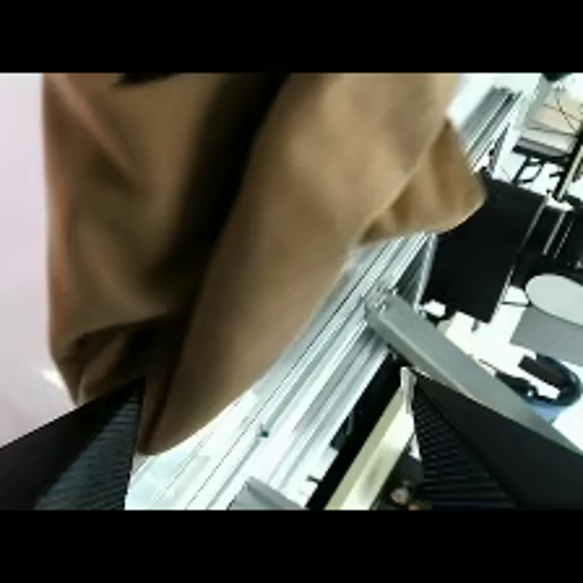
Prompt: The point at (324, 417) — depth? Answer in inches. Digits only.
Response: 21.6

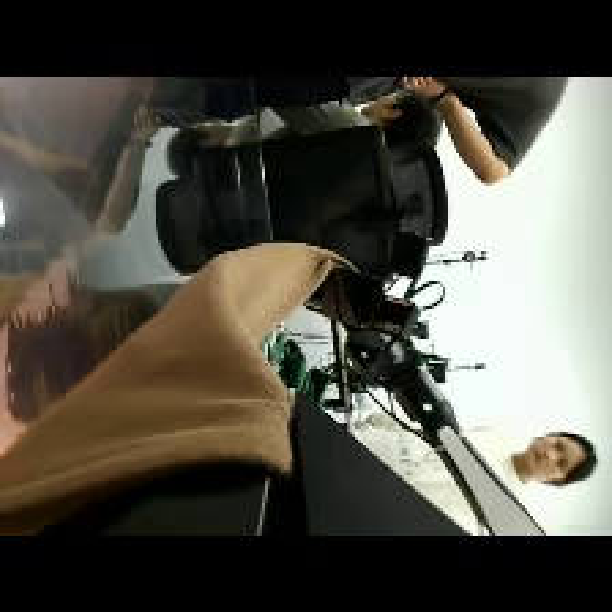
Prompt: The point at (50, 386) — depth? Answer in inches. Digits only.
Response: 14.7

